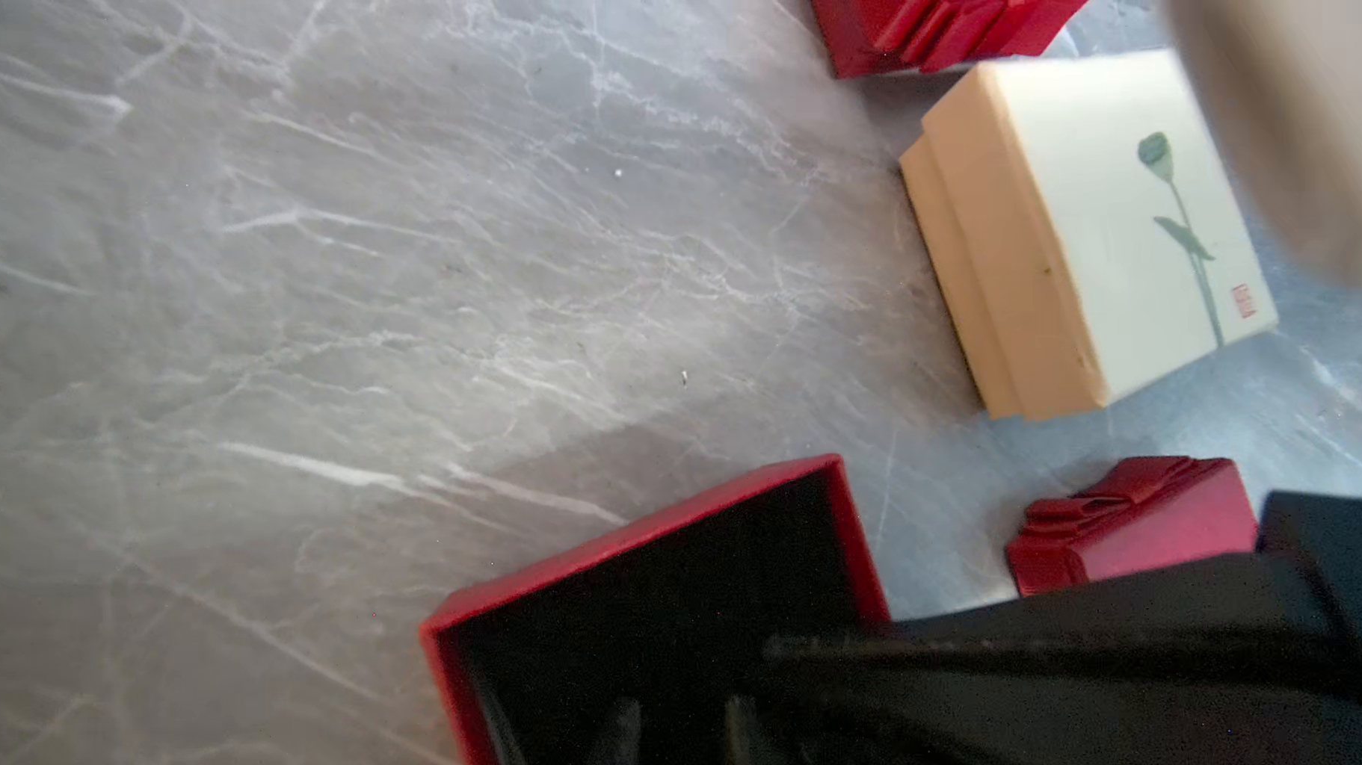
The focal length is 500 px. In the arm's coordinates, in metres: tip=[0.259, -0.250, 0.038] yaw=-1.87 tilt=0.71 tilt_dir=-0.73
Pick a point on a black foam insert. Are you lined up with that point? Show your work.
Black foam insert: pixel (652, 627)
Going straight down, the gripper lands at: (654, 691)
Offset right in the picture: about -0.001 m
Offset up in the picture: about 0.012 m
Picture right, in the arm's axes = (cos(yaw), sin(yaw)) = (cos(-1.87), sin(-1.87)) = (-0.295, -0.956)
Picture up, in the arm's axes = (-sin(yaw), cos(yaw)) = (0.956, -0.295)
Move = offset right * picture right + offset up * picture up = -0.001 * (-0.295, -0.956) + 0.012 * (0.956, -0.295) = (0.012, -0.003) m
New position = tip + move = (0.259, -0.250) + (0.012, -0.003) = (0.271, -0.253) m
Distance to move = sqrt(0.012^2 + (-0.003)^2) = 0.012 m
Lined up (within 0.02 m)? 0.012 < 0.02, so yes
